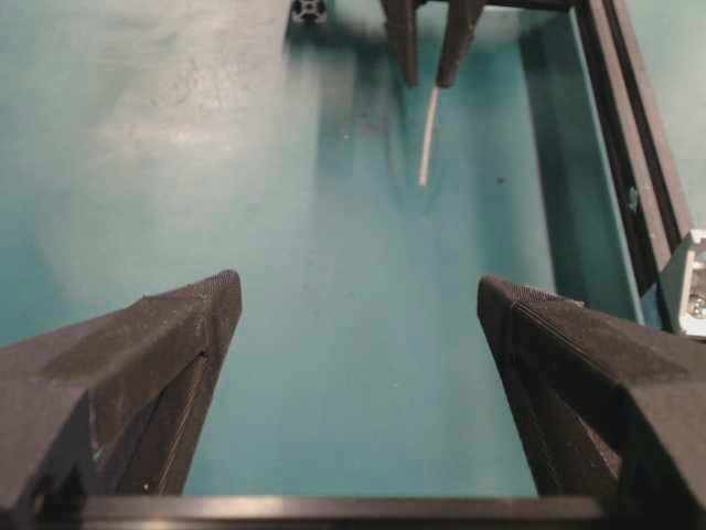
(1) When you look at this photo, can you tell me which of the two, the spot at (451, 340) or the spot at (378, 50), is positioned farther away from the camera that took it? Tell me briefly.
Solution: The spot at (378, 50) is deeper.
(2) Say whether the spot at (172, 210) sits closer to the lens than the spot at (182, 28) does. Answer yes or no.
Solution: yes
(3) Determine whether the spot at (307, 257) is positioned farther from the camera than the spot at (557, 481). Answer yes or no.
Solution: yes
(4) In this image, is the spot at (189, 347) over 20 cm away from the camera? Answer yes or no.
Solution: no
